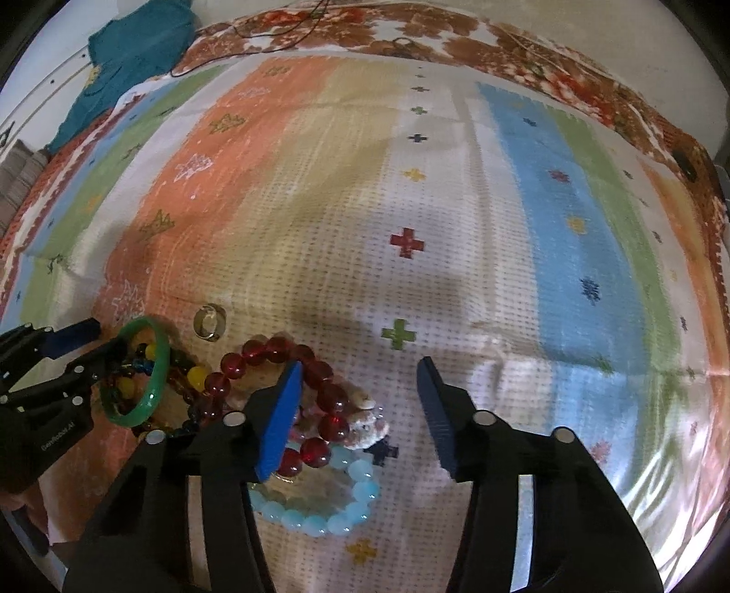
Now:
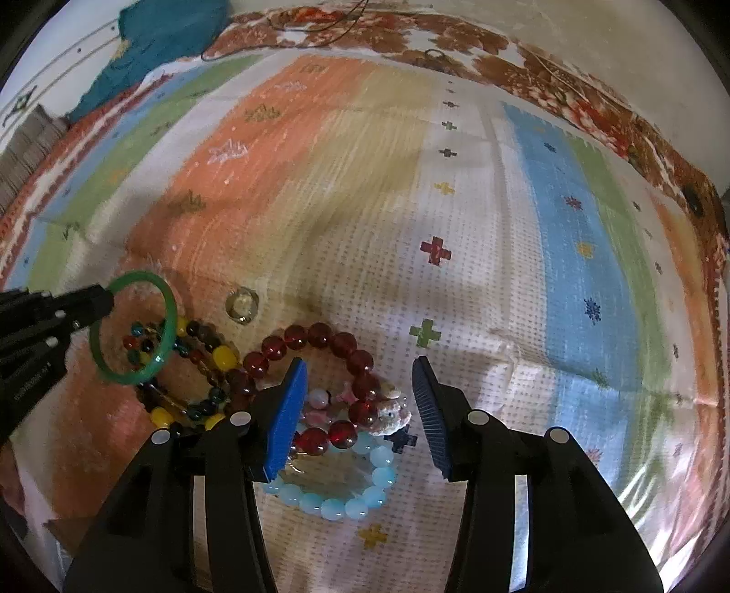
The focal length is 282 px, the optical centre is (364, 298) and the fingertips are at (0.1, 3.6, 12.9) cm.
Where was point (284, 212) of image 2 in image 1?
[247, 220]
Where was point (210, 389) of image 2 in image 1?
[187, 408]
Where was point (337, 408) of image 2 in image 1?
[309, 422]
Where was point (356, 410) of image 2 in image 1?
[325, 425]
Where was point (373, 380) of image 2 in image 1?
[339, 391]
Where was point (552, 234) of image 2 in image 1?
[538, 211]
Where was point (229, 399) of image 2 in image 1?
[205, 418]
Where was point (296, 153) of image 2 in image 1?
[260, 159]
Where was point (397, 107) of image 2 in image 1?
[363, 98]
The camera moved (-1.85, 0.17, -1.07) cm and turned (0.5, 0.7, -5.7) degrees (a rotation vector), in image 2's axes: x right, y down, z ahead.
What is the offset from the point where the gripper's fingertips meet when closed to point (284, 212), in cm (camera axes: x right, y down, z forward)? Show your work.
Same point in image 1: (247, 220)
Lens distortion: too large to triangulate
Estimated depth ≈ 17.3 cm
Right of the camera ≈ -5.3 cm
Down from the camera ≈ -5.6 cm
From the fingertips = (right, down, depth) - fingertips = (-5.3, -5.6, 17.3) - (0.1, 3.6, 12.9) = (-5.4, -9.2, 4.4) cm
Between the fingers? no
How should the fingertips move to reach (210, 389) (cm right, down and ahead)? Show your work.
Same point in image 1: (187, 408)
Lens distortion: too large to triangulate
Estimated depth ≈ 12.5 cm
Right of the camera ≈ -8.0 cm
Down from the camera ≈ 4.8 cm
From the fingertips = (right, down, depth) - fingertips = (-8.0, 4.8, 12.5) - (0.1, 3.6, 12.9) = (-8.1, 1.2, -0.4) cm
Between the fingers? no
